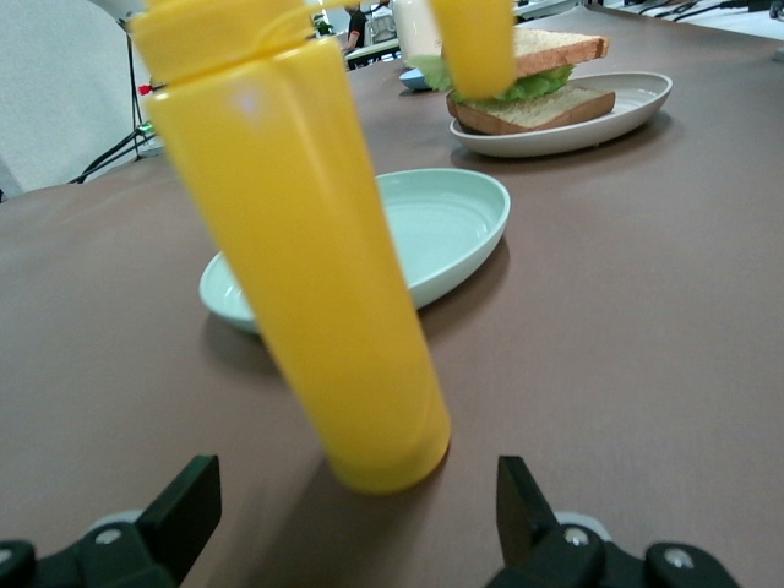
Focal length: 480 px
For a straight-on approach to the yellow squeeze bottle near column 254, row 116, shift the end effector 18 mm to the left and 103 mm up.
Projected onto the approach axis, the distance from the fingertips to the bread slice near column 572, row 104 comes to 288 mm.
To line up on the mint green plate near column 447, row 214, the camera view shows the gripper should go up.
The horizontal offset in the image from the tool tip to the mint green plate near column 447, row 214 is 48 mm to the right.
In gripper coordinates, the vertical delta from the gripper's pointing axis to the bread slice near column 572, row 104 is 201 mm up.
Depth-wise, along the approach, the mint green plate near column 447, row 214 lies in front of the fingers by 173 mm.
